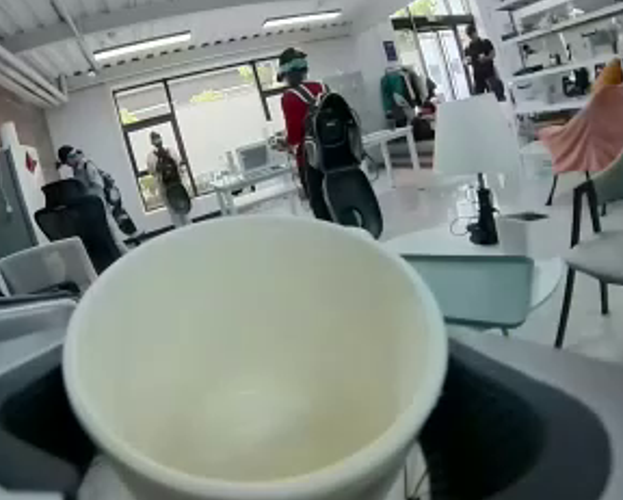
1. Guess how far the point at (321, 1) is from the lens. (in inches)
147.8 inches
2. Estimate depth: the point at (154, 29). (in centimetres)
317.7 centimetres
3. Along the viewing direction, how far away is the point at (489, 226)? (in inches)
31.8 inches
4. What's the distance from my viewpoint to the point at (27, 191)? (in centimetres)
172.9 centimetres
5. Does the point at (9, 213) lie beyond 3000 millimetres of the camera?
No
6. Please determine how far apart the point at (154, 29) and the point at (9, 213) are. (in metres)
3.020 metres
